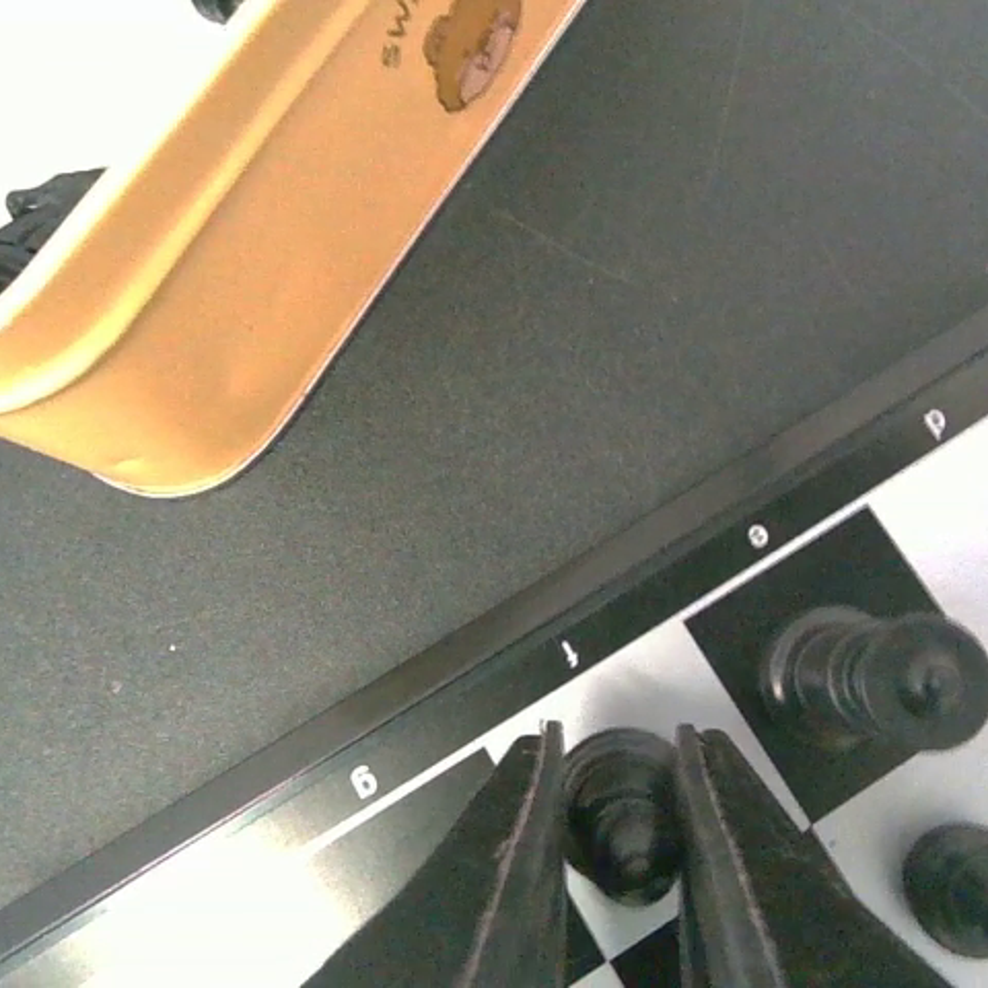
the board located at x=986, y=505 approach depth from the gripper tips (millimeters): 32
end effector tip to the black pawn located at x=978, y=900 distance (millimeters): 44
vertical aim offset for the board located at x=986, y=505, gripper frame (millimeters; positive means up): +21
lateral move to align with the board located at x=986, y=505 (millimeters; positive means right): +52
